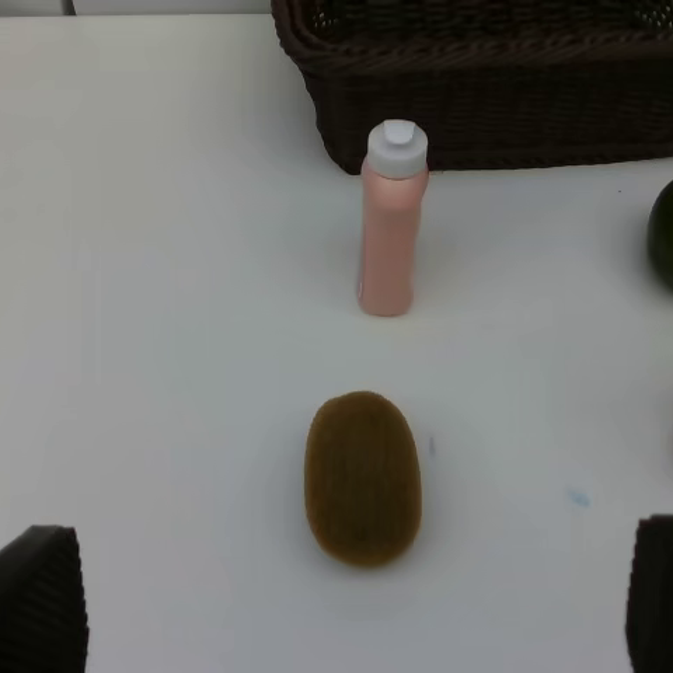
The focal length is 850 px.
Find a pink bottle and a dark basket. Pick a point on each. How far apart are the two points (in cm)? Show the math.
Pink bottle: pixel (394, 171), depth ≈ 38.7 cm
Dark basket: pixel (512, 83), depth ≈ 47.2 cm
Gap in the image plane ≈ 9.6 cm
Depth gap = 47.2 - 38.7 = 8.5 cm
Distance = √(gap in the image plane² + depth gap²) = √(9.6² + 8.5²) = 12.8 cm
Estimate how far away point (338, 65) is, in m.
0.452
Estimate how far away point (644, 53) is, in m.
0.458
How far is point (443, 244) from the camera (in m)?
0.497
